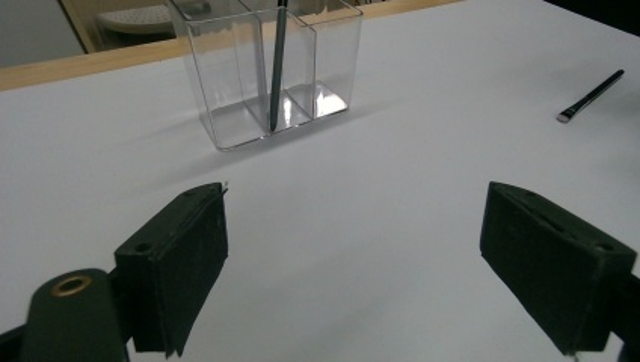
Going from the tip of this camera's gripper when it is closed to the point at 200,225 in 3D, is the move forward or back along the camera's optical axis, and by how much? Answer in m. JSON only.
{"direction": "back", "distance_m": 0.034}

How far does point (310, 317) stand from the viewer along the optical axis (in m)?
0.175

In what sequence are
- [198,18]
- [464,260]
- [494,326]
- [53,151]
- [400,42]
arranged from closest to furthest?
[494,326], [464,260], [198,18], [53,151], [400,42]

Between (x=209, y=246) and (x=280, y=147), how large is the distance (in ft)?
0.617

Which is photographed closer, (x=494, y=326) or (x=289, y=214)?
(x=494, y=326)

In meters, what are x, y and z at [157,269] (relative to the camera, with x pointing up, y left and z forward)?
(-0.017, 0.031, 0.062)

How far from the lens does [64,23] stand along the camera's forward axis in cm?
107.3

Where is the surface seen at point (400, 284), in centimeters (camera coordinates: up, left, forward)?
(-6.0, -4.7, 19.0)

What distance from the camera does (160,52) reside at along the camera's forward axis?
0.406m

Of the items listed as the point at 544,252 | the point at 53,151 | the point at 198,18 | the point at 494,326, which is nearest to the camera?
the point at 544,252

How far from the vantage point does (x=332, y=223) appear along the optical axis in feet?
0.713

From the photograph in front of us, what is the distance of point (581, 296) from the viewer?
0.064 metres

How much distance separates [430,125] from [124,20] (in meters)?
1.783

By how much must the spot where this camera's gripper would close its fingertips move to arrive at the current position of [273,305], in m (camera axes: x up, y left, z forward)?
(-0.061, 0.035, 0.065)

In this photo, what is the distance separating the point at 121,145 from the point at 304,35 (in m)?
0.168

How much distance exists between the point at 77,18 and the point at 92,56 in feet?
3.220

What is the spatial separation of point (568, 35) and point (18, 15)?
1.419m

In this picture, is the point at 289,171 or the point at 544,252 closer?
the point at 544,252

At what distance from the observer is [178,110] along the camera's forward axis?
0.294 m

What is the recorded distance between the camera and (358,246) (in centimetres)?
20.6

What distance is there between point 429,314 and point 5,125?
0.355m

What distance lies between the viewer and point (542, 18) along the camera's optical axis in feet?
1.595

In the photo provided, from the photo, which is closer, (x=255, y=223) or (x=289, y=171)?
(x=255, y=223)

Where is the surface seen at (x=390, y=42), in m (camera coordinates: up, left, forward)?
(0.171, -0.086, 0.405)

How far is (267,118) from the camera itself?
0.261 metres

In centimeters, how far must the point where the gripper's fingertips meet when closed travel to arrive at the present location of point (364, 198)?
12.2

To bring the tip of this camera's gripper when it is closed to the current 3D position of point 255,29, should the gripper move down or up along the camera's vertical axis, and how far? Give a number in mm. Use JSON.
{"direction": "up", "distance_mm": 104}
